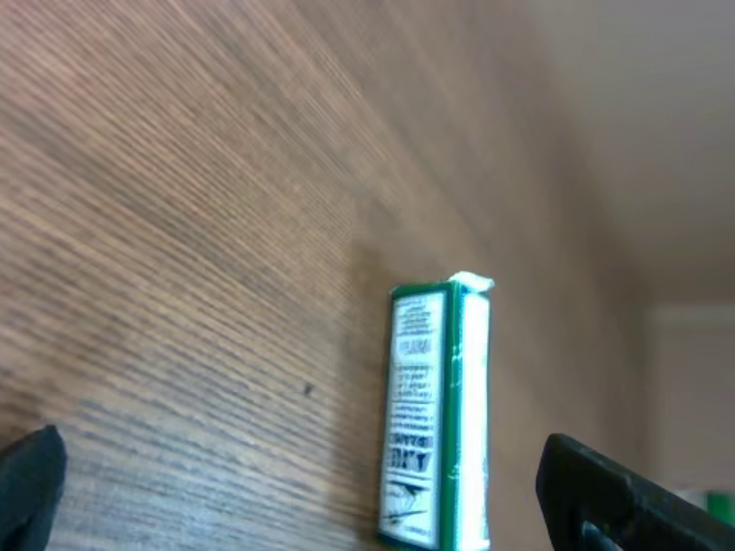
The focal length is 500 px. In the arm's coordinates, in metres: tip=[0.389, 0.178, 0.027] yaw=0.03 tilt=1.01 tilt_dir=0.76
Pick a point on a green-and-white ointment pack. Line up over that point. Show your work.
Green-and-white ointment pack: at (434, 456)
Spot straight below the gripper: (170, 434)
Gap right in the picture ≈ 0.087 m
Gap up in the picture ≈ -0.014 m
Picture right, in the arm's axes = (cos(yaw), sin(yaw)) = (cos(0.03), sin(0.03)) = (1.000, 0.030)
Picture up, in the arm's axes = (-sin(yaw), cos(yaw)) = (-0.030, 1.000)
Move = gap right × picture right + gap up × picture up = 0.087 × (1.000, 0.030) + (-0.014) × (-0.030, 1.000) = (0.087, -0.011) m
New position = tip + move = (0.389, 0.178) + (0.087, -0.011) = (0.476, 0.167) m
Length of the move = √(0.087² + (-0.011)²) = 0.088 m
Lined up to begin with (within 0.02 m)? 0.088 ≥ 0.02, so no
